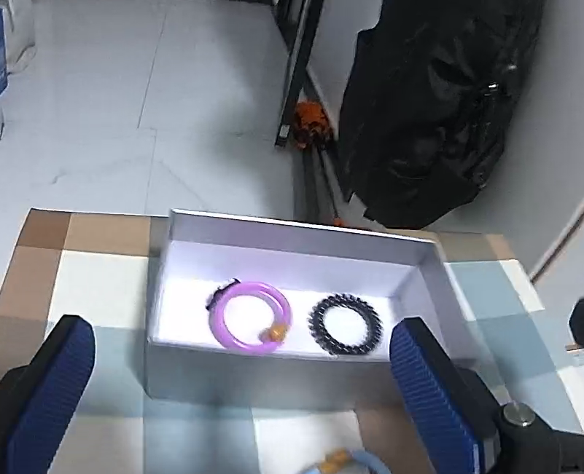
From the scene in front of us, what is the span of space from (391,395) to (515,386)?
12.4 cm

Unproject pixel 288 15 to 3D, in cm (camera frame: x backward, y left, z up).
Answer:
(-197.0, -0.3, 105.6)

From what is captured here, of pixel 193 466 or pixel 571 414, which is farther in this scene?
pixel 571 414

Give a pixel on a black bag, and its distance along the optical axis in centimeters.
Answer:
(445,63), 46.4 centimeters

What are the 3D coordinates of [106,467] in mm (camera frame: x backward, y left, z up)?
(-201, 94, -124)

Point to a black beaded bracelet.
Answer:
(345, 323)

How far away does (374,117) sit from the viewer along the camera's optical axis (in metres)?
0.598

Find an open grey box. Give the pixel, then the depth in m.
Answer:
[300, 380], 0.230 m

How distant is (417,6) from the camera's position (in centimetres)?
50.3

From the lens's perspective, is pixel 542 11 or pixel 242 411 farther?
pixel 542 11

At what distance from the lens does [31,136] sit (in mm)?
1016

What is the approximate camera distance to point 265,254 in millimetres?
297

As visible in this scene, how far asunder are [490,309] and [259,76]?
1.379 m

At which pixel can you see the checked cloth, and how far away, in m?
(79, 267), 0.289 m

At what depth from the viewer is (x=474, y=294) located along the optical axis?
0.365 metres

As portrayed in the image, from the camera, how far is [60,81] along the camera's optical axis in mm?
1242

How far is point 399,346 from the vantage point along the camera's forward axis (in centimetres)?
11.0

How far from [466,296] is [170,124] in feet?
3.407

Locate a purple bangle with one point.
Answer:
(248, 318)

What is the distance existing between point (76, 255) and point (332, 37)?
3.782 feet

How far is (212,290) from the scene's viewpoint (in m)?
0.300

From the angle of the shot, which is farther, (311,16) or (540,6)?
(311,16)
